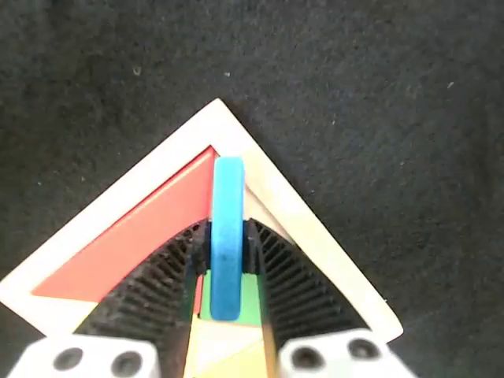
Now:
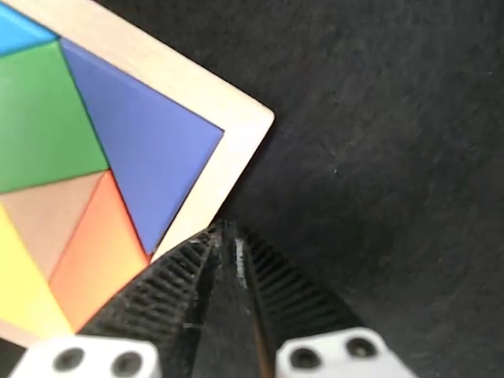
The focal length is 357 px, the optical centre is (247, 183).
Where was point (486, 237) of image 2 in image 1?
out of view
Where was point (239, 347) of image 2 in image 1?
out of view
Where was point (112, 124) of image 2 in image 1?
hidden
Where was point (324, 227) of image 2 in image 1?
hidden
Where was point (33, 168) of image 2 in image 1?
hidden
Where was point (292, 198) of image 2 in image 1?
hidden
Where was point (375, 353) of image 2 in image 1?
on the gripper
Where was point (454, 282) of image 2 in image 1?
out of view
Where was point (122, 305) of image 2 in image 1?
on the gripper
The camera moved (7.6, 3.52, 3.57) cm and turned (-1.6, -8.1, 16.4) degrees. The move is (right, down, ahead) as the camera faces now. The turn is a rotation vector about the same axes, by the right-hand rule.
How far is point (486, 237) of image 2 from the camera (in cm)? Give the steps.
Match in image 1: out of view, so can't triangulate
Depth by eye ~ 12.2 cm
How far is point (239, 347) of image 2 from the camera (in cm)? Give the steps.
Match in image 1: out of view, so can't triangulate
Depth by eye ~ 14.3 cm
